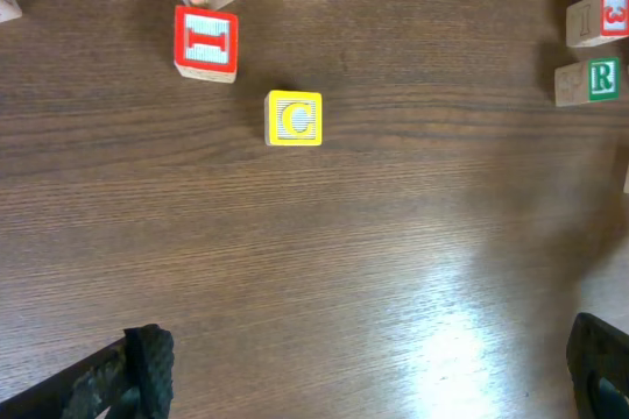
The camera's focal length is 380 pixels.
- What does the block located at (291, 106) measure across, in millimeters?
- It measures about 32 millimeters.
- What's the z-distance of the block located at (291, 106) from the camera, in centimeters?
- Close to 21 centimeters.
